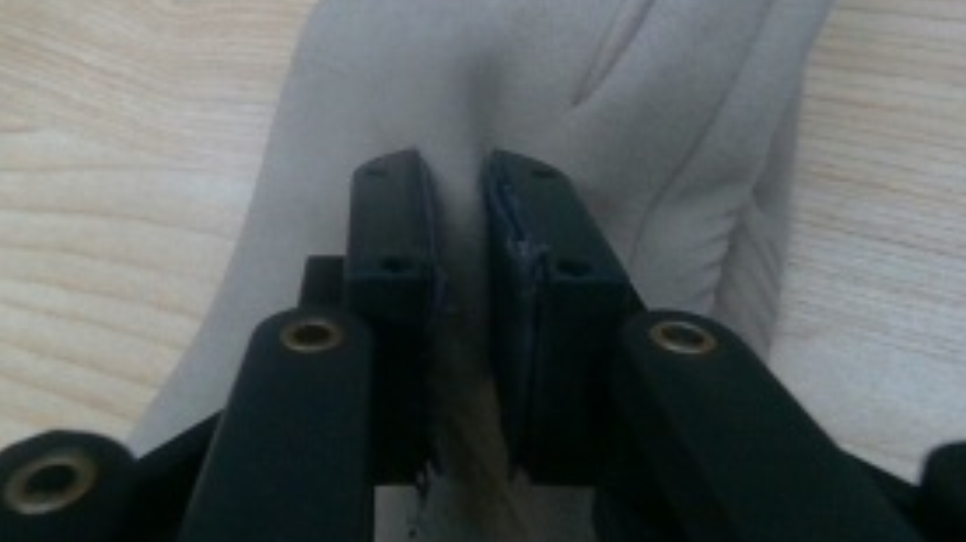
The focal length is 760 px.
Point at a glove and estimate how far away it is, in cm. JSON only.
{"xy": [572, 15], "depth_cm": 10.0}
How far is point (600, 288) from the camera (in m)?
0.071
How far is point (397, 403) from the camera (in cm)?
7.5
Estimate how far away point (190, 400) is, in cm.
9.9
